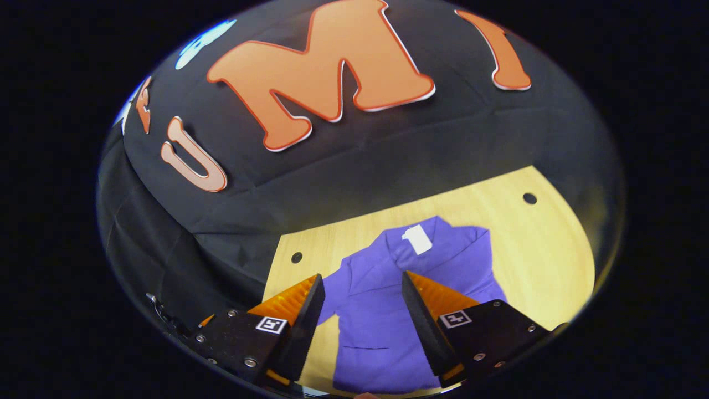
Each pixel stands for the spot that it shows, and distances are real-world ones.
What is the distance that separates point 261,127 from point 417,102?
0.297m

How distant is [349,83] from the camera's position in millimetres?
225

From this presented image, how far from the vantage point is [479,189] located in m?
0.490

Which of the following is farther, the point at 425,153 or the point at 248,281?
the point at 248,281

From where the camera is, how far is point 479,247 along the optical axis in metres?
0.357

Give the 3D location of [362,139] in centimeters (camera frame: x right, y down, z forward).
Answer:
(1.5, -14.9, 33.7)

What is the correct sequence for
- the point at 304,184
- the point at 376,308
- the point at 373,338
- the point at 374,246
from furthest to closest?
1. the point at 374,246
2. the point at 304,184
3. the point at 376,308
4. the point at 373,338

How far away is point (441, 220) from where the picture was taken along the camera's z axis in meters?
0.469

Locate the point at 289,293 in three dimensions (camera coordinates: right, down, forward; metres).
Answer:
(-0.047, 0.072, 0.106)

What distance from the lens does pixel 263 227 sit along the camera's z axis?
62.3 centimetres

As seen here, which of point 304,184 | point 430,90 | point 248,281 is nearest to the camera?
point 430,90

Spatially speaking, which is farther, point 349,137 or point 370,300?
point 370,300

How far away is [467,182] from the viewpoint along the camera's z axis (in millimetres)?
503

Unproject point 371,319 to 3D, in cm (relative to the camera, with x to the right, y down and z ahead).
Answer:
(3.7, 30.2, 33.3)

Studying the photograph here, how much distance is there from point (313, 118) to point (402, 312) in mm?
482

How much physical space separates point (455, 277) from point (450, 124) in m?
0.386

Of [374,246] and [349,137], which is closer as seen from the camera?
[349,137]

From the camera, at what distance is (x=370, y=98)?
0.832 ft

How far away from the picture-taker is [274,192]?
45.7 cm

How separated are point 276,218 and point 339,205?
234 mm

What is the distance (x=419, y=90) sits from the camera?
0.236 metres

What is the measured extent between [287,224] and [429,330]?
2.106 feet

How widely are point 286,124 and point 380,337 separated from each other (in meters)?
0.533
